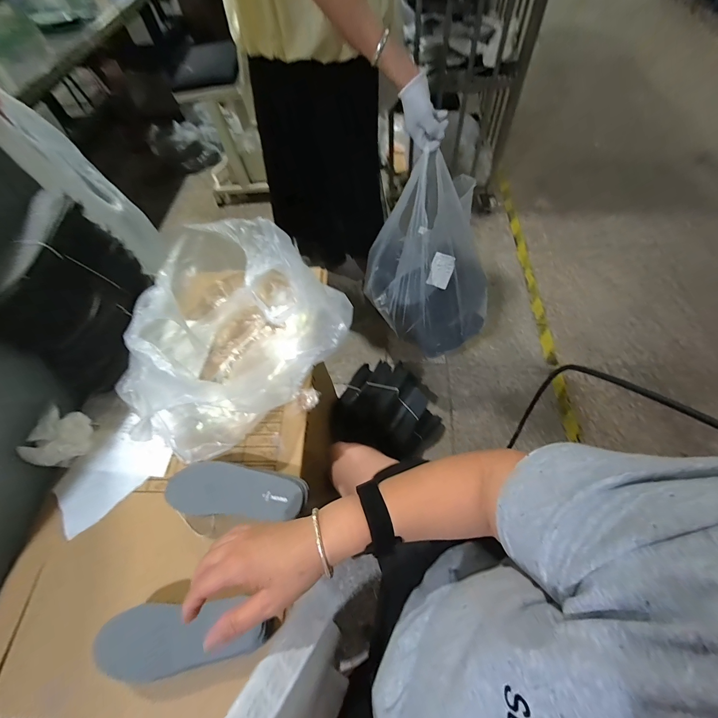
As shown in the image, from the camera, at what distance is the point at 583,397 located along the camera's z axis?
1124mm

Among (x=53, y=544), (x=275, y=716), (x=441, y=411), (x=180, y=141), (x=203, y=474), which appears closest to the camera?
(x=275, y=716)

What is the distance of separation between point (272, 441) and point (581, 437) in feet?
3.509

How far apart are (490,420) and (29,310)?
119.3 cm

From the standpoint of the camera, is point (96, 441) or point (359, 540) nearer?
point (359, 540)

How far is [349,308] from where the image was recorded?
0.628 m

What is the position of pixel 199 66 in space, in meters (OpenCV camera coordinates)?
(-0.702, -1.286, 1.400)

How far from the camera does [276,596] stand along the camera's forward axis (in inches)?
10.18

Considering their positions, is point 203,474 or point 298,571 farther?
point 203,474

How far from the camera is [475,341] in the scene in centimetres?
127.3

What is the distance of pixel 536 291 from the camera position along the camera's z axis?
1394 mm

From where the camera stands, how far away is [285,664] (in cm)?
27.4

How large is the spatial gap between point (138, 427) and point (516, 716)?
0.506m

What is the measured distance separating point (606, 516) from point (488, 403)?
3.405ft

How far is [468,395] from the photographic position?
117.5cm

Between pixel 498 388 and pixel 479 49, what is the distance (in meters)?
1.352

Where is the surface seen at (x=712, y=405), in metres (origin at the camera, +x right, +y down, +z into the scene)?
(1.286, 0.170, 1.131)

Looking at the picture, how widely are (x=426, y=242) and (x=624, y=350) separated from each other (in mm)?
1024

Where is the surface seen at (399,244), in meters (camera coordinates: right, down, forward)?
(0.113, -0.316, 0.870)

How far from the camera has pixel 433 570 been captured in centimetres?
37.5

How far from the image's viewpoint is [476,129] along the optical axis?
4.873 feet

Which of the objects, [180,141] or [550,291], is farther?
[180,141]

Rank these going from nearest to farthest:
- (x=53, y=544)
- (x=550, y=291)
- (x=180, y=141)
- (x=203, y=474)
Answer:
(x=203, y=474) < (x=53, y=544) < (x=550, y=291) < (x=180, y=141)
